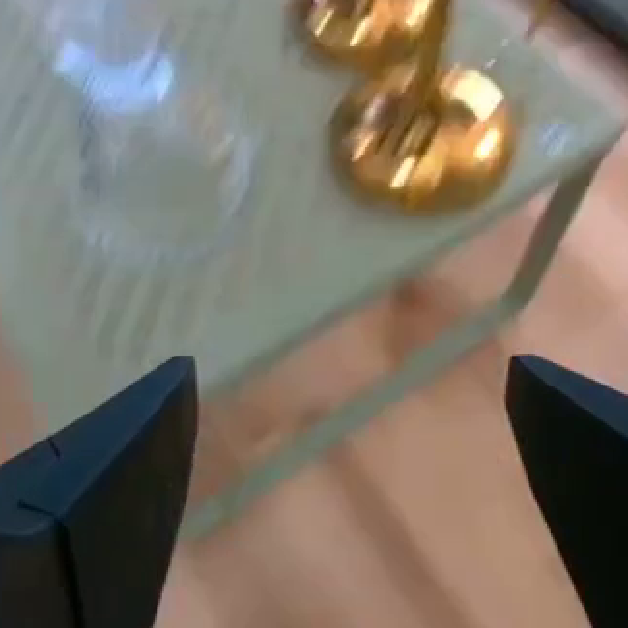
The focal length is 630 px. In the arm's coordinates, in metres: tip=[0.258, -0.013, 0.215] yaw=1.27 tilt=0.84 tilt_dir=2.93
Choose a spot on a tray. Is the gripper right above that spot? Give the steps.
Tray: pixel (273, 267)
Going straight down, the gripper lands at: (371, 537)
Error right in the image ≈ -0.030 m
Error up in the image ≈ 0.070 m
Image right, in the arm's axes = (cos(yaw), sin(yaw)) = (cos(1.27), sin(1.27)) = (0.296, 0.955)
Image up, in the arm's axes = (-sin(yaw), cos(yaw)) = (-0.955, 0.296)
Move = error right × image right + error up × image up = -0.030 × (0.296, 0.955) + 0.070 × (-0.955, 0.296) = (-0.076, -0.008) m
Target = tip + move = (0.258, -0.013) + (-0.076, -0.008) = (0.182, -0.021) m
Length of the move = √((-0.076)² + (-0.008)²) = 0.076 m
Lined up (within 0.02 m)? 0.076 ≥ 0.02, so no
